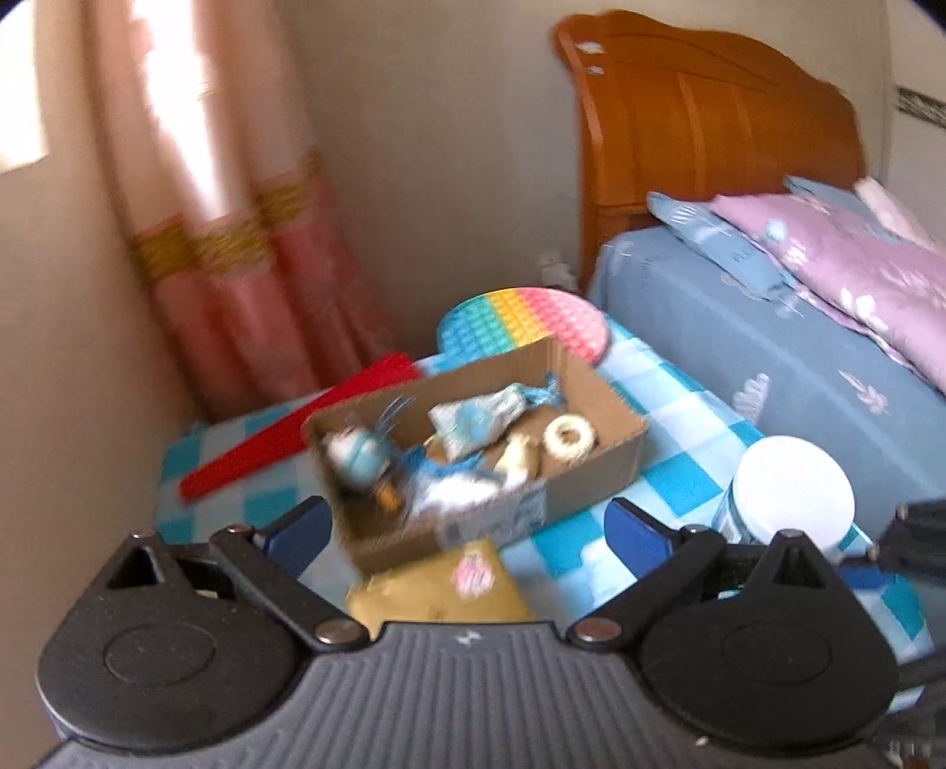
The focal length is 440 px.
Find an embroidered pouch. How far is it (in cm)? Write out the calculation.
Position in the image: (479, 417)
Opposite edges: (437, 437), (557, 382)
Apparent size = sqrt((557 - 437)^2 + (437 - 382)^2) = 132 px
Actual size ≈ 12.2 cm
Depth = focal length * actual size / apparent size = 440 * 12.2 / 132 = 40.7 cm
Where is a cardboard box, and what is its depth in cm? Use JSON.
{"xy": [586, 474], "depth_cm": 29.6}
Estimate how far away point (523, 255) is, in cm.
123.9
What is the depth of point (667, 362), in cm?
46.2
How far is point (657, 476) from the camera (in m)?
0.347
